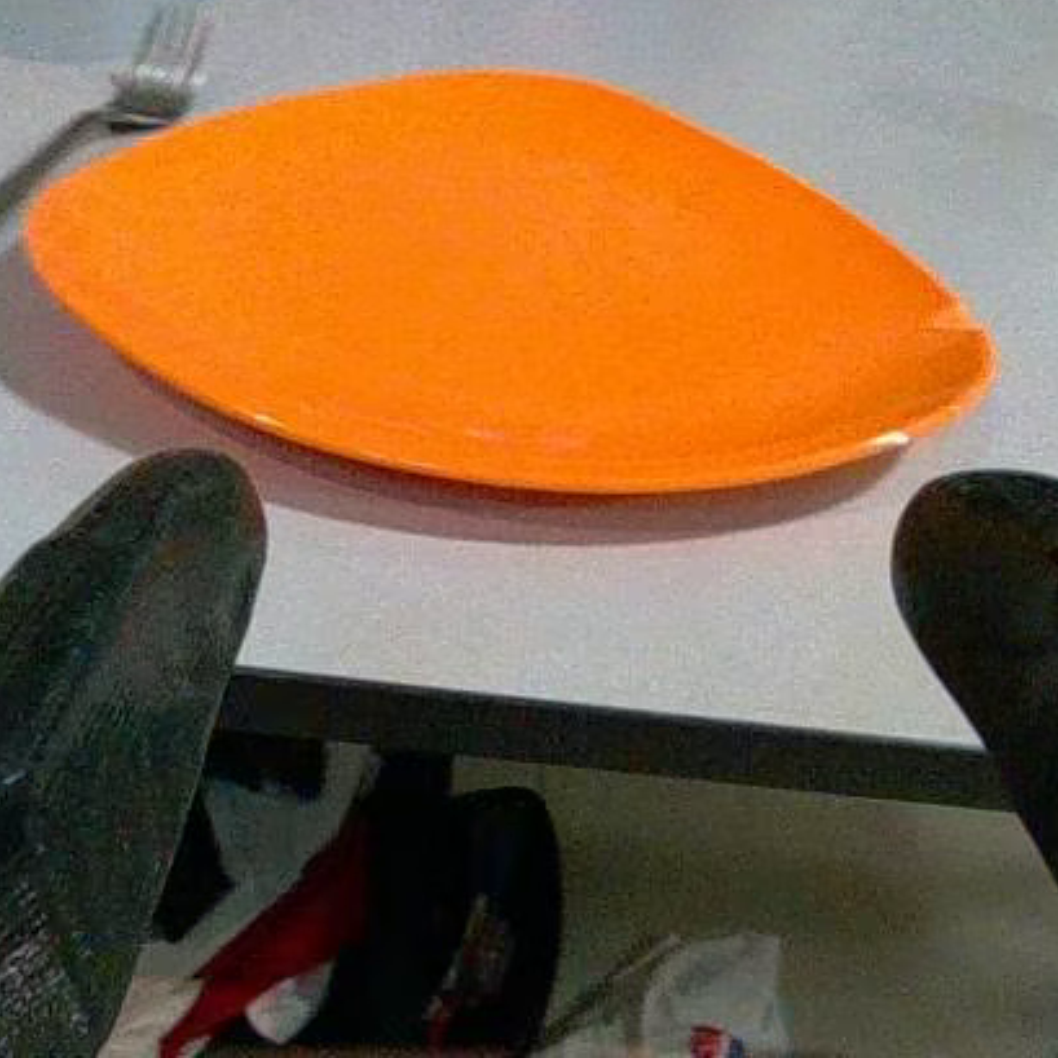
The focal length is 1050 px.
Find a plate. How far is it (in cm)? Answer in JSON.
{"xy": [505, 270], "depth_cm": 28.5}
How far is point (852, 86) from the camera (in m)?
0.495
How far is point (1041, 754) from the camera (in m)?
0.083
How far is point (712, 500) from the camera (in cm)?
21.6
